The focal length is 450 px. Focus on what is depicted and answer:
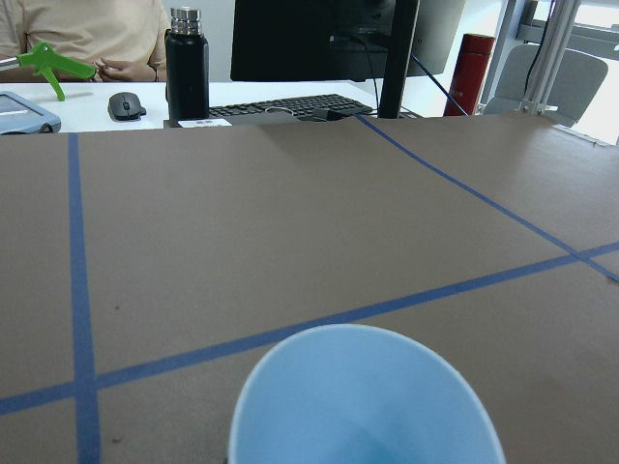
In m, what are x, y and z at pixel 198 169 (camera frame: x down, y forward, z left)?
(-0.066, 0.483, 0.120)

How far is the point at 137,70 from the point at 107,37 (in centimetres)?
13.9

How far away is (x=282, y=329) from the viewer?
28.3 centimetres

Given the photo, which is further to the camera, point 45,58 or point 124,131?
point 45,58

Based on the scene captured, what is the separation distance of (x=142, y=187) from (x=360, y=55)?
530 mm

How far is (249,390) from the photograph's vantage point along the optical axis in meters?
0.161

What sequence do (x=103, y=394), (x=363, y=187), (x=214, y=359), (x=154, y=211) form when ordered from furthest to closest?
1. (x=363, y=187)
2. (x=154, y=211)
3. (x=214, y=359)
4. (x=103, y=394)

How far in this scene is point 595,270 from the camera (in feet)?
1.262

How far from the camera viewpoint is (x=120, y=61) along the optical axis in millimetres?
1333

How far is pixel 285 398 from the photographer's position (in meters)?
0.178

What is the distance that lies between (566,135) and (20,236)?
795 mm

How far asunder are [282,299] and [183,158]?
10.61 inches

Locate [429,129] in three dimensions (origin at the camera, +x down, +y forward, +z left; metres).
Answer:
(-0.161, 0.708, -0.191)

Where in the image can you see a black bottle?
(187, 59)

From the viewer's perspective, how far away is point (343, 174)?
20.22 inches

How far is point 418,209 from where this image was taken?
1.486 ft

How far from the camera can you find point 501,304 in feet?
1.076

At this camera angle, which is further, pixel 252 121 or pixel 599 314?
pixel 252 121
